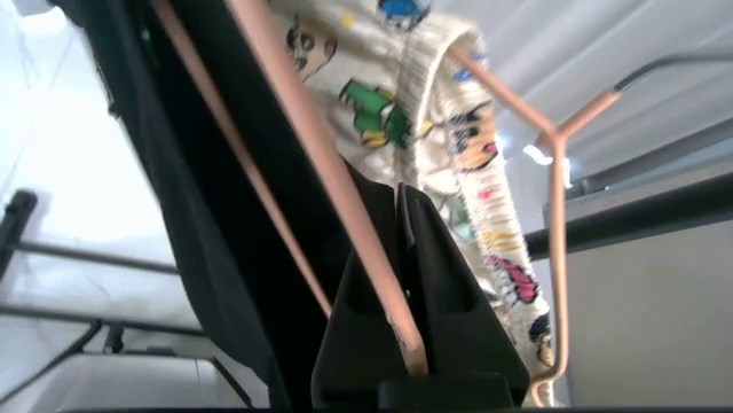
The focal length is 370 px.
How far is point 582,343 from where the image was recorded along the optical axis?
4.396 ft

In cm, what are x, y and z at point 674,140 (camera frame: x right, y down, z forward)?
(109.3, -22.3, 128.5)

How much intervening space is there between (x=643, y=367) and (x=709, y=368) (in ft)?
0.568

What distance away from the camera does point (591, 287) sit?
4.440ft

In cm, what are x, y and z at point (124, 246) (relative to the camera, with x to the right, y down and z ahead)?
(-64.2, 11.3, 96.7)

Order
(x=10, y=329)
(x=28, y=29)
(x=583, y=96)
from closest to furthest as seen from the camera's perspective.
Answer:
(x=10, y=329) → (x=28, y=29) → (x=583, y=96)

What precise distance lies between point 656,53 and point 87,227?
1.651 meters

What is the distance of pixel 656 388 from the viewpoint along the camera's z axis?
1101 mm

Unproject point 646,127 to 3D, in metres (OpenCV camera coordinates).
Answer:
(1.074, -0.289, 1.389)

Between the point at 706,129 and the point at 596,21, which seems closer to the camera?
the point at 596,21

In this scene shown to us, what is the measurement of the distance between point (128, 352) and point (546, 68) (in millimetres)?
1425

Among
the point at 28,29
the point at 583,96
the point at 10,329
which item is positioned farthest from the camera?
the point at 583,96

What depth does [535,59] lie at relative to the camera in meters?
1.114

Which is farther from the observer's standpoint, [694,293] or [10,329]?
[694,293]

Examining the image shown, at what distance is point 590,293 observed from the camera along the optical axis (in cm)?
135.3

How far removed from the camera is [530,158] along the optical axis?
1.638 m

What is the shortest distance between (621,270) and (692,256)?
0.706 ft

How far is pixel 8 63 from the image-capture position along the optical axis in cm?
98.9

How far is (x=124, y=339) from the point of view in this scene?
2.960ft

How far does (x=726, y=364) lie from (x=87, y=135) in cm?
186.0

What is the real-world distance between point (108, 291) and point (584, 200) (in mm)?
1643

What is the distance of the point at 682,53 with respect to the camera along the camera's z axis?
40.97 inches

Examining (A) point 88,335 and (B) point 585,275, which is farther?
(B) point 585,275
